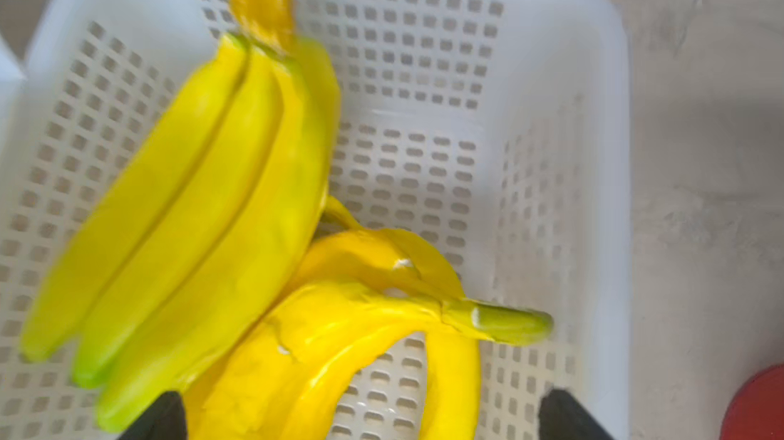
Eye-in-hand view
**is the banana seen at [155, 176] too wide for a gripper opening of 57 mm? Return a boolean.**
False

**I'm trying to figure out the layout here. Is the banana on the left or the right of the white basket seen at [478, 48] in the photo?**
left

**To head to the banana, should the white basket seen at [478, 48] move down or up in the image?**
down

